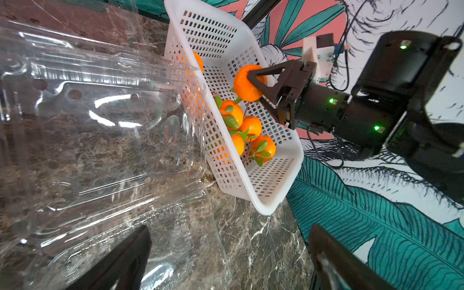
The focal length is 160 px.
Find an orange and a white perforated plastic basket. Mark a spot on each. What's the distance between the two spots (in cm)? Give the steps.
Orange: at (252, 123), depth ≈ 35.9 cm
White perforated plastic basket: at (205, 29), depth ≈ 33.9 cm
Difference across the image ≈ 20.6 cm
Depth difference = 35.9 − 33.9 = 2.0 cm
Distance = √(difference across the image² + depth difference²) = √(20.6² + 2.0²) = 20.7 cm
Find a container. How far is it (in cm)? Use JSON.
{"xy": [104, 163], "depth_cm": 20.8}
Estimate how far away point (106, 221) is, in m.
0.193
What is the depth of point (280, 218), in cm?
44.3
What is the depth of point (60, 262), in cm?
16.0
